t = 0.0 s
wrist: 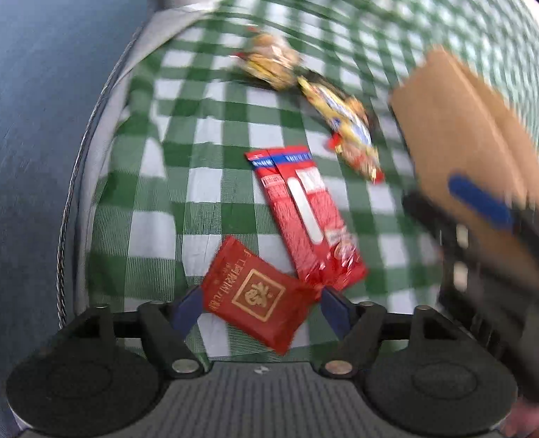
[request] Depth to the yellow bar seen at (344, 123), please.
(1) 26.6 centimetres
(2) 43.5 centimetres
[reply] 1
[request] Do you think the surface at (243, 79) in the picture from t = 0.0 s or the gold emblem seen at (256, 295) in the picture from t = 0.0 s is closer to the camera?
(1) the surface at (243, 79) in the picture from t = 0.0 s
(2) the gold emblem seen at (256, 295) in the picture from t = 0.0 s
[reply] 2
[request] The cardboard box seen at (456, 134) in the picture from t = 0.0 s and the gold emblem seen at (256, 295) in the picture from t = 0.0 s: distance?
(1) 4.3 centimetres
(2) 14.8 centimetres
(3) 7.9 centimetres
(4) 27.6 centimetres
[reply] 4
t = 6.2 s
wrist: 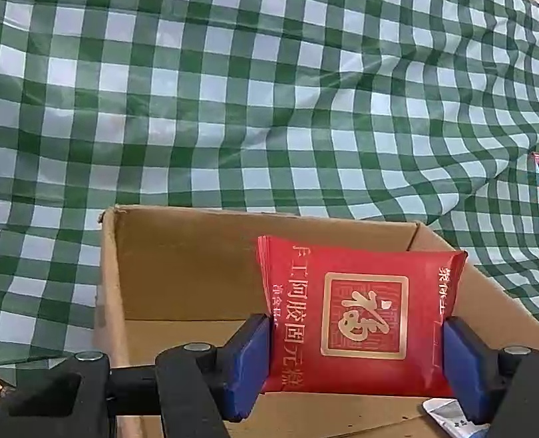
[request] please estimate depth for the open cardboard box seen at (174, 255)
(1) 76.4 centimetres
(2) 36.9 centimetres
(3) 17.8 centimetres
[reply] 2
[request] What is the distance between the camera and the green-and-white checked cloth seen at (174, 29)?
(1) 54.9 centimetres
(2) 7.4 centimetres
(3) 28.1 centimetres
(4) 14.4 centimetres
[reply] 1
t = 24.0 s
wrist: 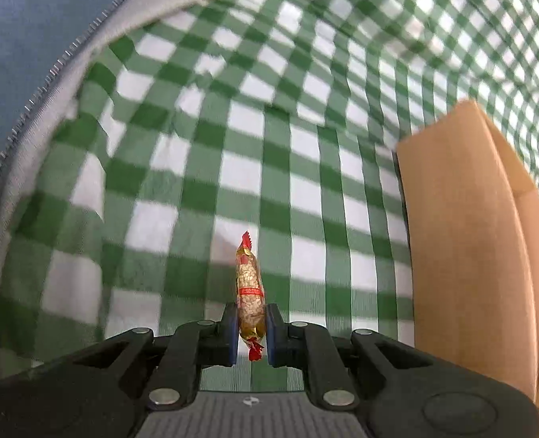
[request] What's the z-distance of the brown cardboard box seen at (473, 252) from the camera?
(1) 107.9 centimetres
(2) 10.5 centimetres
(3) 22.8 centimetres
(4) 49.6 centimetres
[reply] 3
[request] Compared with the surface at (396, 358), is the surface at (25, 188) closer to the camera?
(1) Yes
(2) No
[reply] 2
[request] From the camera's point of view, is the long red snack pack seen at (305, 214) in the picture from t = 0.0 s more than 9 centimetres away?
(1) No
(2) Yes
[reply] 2
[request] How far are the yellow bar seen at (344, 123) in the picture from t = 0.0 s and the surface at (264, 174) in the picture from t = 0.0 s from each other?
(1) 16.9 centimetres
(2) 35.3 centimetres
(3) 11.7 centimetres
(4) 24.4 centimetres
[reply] 3
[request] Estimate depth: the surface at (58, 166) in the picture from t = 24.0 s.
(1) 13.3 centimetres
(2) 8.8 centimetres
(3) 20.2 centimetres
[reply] 1
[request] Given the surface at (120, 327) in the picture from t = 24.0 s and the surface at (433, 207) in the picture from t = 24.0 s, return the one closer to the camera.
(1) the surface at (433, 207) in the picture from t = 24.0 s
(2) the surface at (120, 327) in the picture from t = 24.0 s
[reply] 2
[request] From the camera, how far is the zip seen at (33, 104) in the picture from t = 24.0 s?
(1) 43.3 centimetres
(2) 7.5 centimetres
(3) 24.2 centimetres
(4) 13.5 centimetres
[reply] 4
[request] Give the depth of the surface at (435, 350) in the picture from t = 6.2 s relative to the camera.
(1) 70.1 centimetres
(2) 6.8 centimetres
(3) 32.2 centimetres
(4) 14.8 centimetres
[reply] 4
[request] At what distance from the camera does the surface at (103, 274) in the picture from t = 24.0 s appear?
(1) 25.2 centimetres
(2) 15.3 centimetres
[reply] 2
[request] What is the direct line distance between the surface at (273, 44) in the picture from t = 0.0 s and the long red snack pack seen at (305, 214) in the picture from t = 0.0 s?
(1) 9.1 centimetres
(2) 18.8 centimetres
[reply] 2
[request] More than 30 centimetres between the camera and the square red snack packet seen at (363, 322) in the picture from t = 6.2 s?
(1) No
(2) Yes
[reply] 1
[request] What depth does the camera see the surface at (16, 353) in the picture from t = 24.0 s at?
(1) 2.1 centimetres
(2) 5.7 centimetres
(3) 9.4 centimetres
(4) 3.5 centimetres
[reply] 3
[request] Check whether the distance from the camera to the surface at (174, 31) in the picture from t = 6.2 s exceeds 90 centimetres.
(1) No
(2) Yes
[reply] 1
